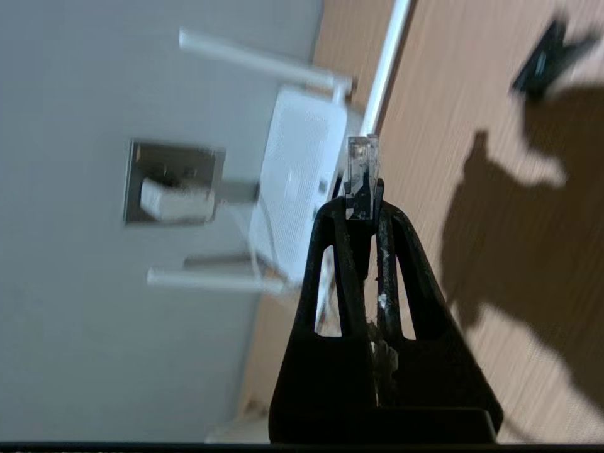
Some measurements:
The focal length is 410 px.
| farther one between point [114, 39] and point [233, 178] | point [233, 178] |
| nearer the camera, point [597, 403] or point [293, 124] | point [597, 403] |
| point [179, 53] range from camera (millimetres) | 441 |
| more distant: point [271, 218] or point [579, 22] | point [271, 218] |
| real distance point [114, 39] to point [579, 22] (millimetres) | 401 |
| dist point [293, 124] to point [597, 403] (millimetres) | 410 |
